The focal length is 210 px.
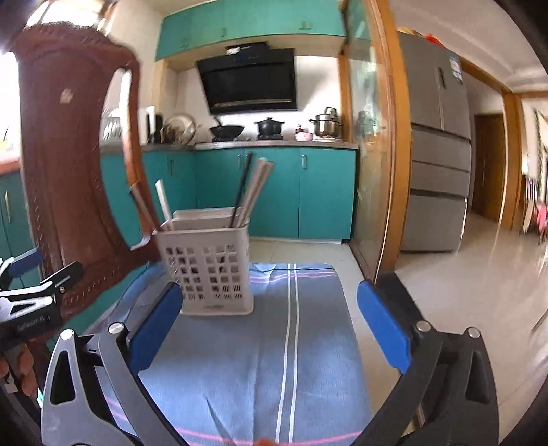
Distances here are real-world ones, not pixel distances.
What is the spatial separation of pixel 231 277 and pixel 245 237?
6.8 centimetres

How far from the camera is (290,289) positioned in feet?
1.247

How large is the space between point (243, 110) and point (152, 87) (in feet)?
3.118

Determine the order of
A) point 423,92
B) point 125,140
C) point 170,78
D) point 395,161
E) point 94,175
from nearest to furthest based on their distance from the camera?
1. point 94,175
2. point 125,140
3. point 395,161
4. point 423,92
5. point 170,78

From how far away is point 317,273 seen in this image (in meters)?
0.422

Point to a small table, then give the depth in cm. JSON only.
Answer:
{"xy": [308, 343], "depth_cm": 25.4}

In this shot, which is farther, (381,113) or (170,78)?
(170,78)

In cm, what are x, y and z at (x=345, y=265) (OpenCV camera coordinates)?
(49.8, 28.2, 132.0)

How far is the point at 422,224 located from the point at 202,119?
2210 mm

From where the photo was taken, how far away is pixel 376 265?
0.999 metres

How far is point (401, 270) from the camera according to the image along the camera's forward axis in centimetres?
120.2

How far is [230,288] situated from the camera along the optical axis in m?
0.314

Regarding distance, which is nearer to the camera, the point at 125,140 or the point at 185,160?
the point at 125,140

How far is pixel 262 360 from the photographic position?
23.3cm

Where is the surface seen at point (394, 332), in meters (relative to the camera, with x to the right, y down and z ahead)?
(0.049, 0.044, 0.065)

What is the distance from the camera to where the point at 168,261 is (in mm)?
293

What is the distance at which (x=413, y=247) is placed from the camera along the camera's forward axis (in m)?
1.370

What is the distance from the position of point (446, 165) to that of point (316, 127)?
3.839 feet
